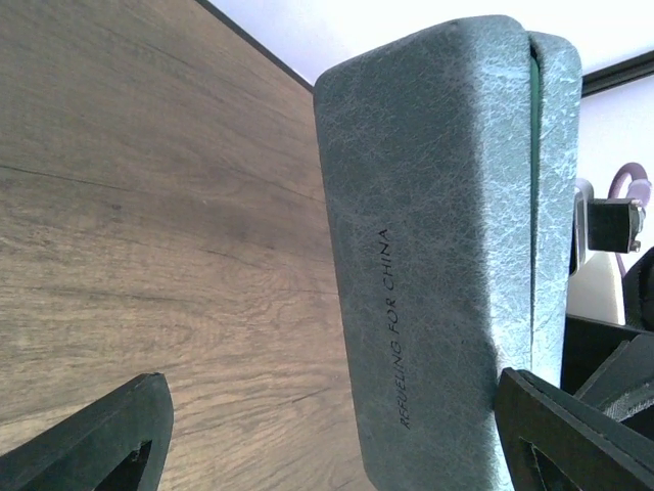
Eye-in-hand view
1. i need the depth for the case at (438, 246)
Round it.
Maybe 0.09 metres.
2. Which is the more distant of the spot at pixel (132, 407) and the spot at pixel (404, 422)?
The farther one is the spot at pixel (404, 422).
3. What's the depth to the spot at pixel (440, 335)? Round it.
Maybe 0.10 metres.
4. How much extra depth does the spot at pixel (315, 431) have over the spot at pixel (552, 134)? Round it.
0.33 metres behind.
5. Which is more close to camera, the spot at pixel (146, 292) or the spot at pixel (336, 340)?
The spot at pixel (146, 292) sits closer.
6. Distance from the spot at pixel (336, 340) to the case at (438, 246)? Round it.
About 0.42 metres, straight-line.
